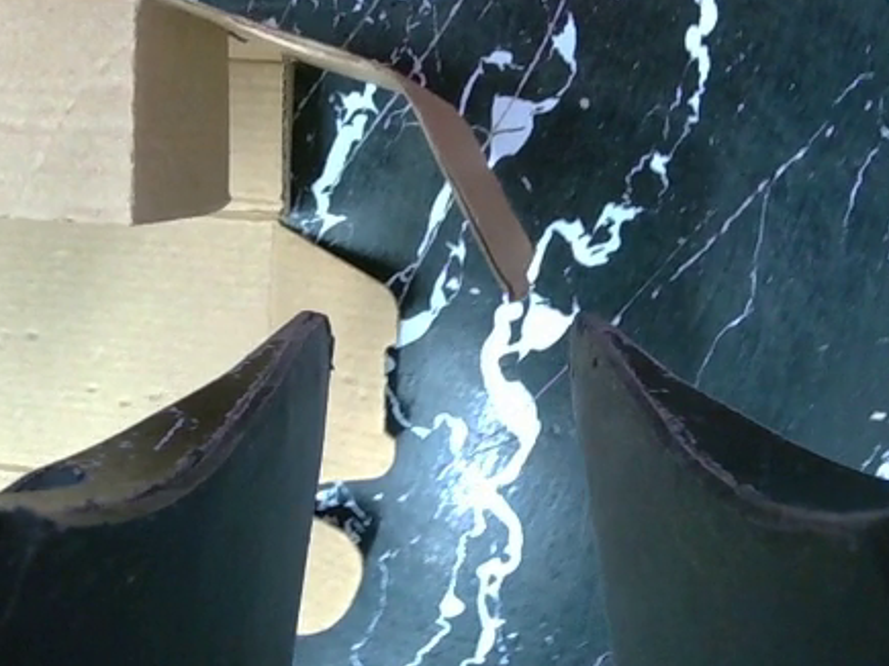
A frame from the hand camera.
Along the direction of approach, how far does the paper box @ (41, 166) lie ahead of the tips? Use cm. 3.5 centimetres.
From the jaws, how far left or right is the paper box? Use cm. Left by 8.4 centimetres.
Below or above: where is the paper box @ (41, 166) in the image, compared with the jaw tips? Above.
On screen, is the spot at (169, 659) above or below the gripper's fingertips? Below.
